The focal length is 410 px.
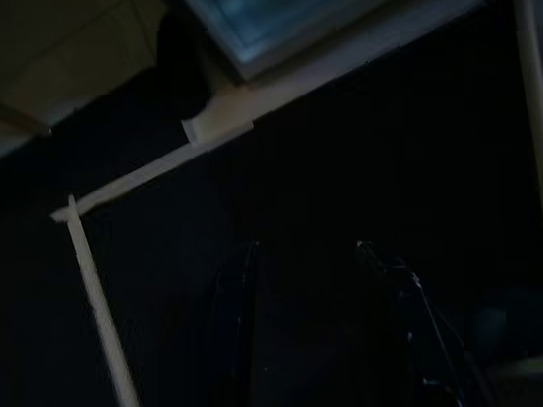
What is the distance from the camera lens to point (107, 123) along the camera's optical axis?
61.1cm

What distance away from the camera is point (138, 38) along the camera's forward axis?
620 millimetres

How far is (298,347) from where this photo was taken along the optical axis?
484 mm

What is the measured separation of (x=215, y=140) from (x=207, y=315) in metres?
0.502

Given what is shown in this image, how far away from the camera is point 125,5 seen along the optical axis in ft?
2.103

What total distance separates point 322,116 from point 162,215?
25.5 centimetres

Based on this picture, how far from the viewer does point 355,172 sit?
0.509 metres

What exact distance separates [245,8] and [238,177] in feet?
0.672

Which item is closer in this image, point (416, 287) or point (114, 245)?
point (416, 287)

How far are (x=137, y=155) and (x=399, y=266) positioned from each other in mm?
550

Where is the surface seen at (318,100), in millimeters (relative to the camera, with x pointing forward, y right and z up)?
(534, 62, 135)

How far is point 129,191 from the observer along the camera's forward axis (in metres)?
0.583

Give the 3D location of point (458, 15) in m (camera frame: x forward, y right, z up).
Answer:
(0.505, 0.234, 0.236)

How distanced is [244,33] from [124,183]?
270 millimetres

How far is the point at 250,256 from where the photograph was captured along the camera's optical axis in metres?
0.094

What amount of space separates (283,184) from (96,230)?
0.281 metres

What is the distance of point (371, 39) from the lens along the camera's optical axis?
52.6cm

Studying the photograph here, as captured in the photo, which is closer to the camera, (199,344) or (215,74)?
(199,344)

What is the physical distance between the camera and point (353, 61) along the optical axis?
52.8cm

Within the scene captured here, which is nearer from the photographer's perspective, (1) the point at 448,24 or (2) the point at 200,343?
(2) the point at 200,343

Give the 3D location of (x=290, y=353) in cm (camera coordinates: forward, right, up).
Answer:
(48.6, 2.3, -18.0)
